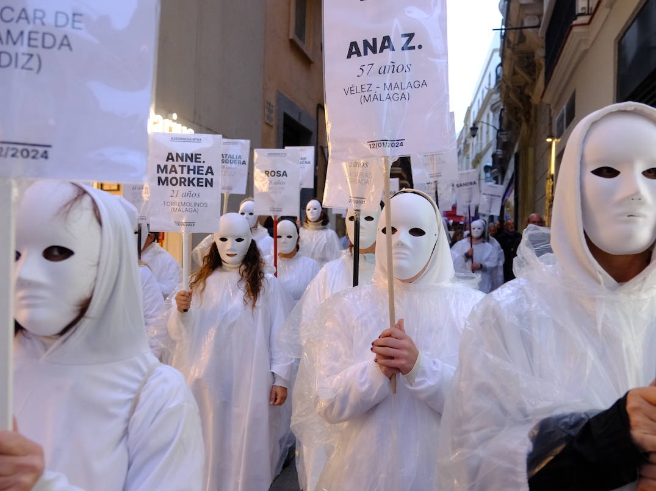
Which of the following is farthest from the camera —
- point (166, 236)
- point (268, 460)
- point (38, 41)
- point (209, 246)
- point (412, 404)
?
point (166, 236)

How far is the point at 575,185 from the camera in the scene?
174 centimetres

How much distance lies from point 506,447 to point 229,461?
3160mm

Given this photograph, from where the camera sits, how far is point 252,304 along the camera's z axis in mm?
4580

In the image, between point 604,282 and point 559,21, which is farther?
point 559,21

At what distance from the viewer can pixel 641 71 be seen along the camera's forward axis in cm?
646

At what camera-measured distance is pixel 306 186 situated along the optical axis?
8.53 meters

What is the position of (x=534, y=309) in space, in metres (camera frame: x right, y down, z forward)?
(0.59, 0.19, 1.75)

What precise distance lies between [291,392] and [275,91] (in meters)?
10.9

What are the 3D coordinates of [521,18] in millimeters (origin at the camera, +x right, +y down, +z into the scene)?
(6113, -7180, 19398)

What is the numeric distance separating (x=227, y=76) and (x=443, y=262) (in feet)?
32.1

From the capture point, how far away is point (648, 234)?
5.36ft

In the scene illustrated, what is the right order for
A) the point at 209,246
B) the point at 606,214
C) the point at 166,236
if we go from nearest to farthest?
the point at 606,214
the point at 209,246
the point at 166,236

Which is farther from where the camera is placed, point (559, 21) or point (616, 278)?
point (559, 21)

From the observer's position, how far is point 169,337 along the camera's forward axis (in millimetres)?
4569

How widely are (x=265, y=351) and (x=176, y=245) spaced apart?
5763 millimetres

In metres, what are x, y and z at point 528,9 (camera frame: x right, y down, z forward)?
(6.07, -7.17, 18.62)

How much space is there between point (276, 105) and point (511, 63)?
36.6 feet

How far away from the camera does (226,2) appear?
11704mm

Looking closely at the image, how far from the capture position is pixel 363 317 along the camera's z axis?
2871mm

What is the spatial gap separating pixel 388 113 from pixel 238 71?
33.9 feet

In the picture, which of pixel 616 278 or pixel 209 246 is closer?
pixel 616 278

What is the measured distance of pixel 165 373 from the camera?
5.50 feet
